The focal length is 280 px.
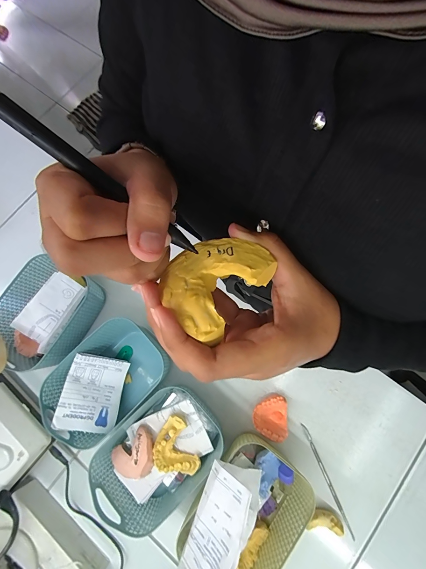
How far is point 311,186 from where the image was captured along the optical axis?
0.16m

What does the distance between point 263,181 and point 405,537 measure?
0.52m

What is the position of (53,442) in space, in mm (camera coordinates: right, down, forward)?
(-236, 234, 408)

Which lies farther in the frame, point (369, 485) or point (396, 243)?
point (369, 485)

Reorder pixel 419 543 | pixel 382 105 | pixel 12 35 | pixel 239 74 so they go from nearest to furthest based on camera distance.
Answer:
pixel 382 105
pixel 239 74
pixel 419 543
pixel 12 35

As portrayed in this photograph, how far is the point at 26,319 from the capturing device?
16.43 inches

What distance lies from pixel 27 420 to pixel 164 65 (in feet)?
1.53

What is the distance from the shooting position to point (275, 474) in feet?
1.26

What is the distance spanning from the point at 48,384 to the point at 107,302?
15.1 cm

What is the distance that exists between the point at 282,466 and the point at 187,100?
429 millimetres

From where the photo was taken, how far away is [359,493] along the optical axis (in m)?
0.39

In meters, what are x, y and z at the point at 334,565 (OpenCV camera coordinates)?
(0.170, 0.393, 0.385)

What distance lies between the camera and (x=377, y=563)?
371 mm

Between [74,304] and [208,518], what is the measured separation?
31.0 centimetres

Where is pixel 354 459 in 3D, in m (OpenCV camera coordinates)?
(0.207, 0.255, 0.402)

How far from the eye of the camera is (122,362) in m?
0.42

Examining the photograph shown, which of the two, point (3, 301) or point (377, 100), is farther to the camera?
point (3, 301)

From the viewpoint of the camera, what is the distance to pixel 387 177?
0.14m

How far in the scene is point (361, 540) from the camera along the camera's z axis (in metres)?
0.38

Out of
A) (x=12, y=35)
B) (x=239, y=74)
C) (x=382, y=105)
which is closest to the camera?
(x=382, y=105)

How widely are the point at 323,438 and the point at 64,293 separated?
0.46 metres

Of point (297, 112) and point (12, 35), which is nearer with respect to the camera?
point (297, 112)

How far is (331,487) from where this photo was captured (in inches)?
15.50
